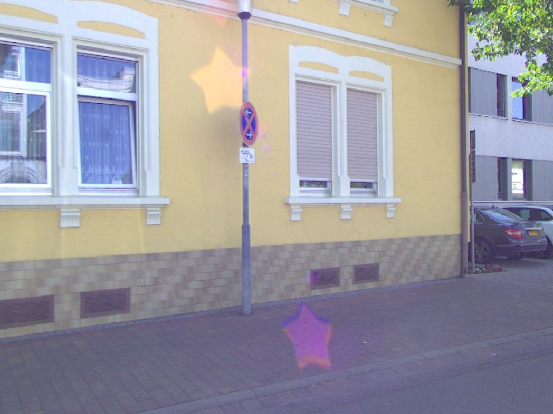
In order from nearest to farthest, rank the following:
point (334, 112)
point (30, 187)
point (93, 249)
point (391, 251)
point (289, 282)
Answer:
1. point (30, 187)
2. point (93, 249)
3. point (289, 282)
4. point (334, 112)
5. point (391, 251)

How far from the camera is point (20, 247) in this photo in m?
6.01

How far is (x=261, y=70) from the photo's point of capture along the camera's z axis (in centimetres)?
789

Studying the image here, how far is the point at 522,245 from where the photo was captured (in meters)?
13.8

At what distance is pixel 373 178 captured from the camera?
30.8 feet

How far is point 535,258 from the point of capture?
12.5m

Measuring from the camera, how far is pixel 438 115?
33.6 ft

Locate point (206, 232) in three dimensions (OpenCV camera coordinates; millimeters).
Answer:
(-989, 344, 7346)

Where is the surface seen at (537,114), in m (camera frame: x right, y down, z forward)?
(11.42, -3.90, 22.43)

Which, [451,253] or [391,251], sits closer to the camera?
[391,251]

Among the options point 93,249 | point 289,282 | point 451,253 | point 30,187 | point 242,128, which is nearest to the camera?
point 30,187

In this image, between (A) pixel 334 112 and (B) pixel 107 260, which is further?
(A) pixel 334 112

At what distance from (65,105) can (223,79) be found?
2.25 metres

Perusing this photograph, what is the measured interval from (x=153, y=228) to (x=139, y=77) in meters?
1.95

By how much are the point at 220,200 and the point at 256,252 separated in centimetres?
96

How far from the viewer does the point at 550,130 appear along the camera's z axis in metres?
22.9

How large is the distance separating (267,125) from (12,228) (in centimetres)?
377

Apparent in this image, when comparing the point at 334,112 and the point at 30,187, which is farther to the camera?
the point at 334,112

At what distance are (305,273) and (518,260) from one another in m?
6.55

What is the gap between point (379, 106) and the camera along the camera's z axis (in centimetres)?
939

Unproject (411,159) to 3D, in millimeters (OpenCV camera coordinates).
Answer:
(2558, -868, 9767)

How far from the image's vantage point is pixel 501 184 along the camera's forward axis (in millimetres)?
21290

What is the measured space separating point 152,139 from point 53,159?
48.8 inches
